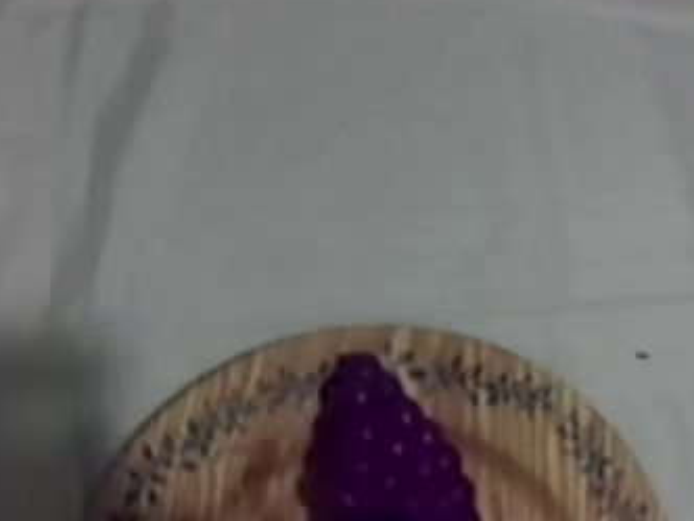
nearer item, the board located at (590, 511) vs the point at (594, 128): The board located at (590, 511)
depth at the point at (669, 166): 485 millimeters
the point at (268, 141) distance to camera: 463 millimeters
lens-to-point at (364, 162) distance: 468 millimeters
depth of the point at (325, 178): 461 millimeters
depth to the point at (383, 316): 438 millimeters
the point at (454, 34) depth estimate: 495 millimeters
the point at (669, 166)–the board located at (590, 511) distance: 224 millimeters
